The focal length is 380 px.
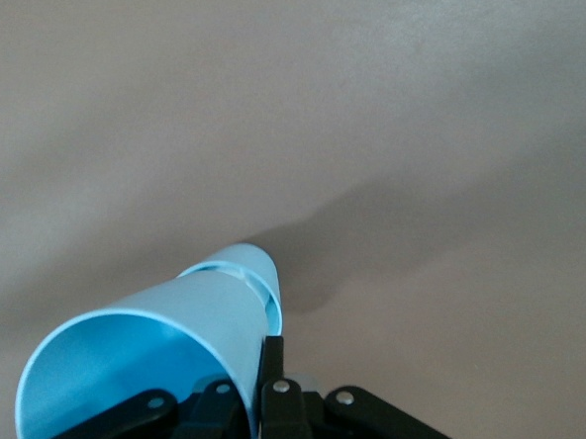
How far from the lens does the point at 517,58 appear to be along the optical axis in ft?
0.915

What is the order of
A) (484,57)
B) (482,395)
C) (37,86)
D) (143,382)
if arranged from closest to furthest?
1. (143,382)
2. (484,57)
3. (37,86)
4. (482,395)

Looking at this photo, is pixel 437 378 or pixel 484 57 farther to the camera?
pixel 437 378

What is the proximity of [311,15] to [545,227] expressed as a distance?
0.246 meters

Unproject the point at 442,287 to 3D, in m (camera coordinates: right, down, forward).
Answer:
(0.124, 0.056, 0.320)

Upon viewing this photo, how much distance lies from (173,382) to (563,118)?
12.53 inches

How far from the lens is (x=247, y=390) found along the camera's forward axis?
117 millimetres

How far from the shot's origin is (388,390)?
1.121 ft

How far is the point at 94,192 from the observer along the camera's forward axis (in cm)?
31.9

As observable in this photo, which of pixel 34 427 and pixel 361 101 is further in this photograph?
pixel 361 101

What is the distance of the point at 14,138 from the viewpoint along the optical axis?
0.314 metres

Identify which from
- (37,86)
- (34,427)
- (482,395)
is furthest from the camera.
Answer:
(482,395)

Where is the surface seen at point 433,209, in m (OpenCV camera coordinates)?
(0.112, -0.008, 0.307)

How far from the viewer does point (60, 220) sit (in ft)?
1.070

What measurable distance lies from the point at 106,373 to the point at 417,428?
12.4 cm

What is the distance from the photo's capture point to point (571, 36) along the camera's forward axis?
0.273m

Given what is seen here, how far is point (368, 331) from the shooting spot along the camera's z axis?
33.2 cm

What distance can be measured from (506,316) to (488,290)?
0.095ft

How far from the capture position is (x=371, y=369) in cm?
33.9

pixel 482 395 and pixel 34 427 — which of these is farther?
pixel 482 395

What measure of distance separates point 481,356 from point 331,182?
19.9 centimetres

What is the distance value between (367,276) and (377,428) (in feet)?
0.752

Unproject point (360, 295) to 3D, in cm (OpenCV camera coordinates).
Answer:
(5.7, 6.4, 32.6)
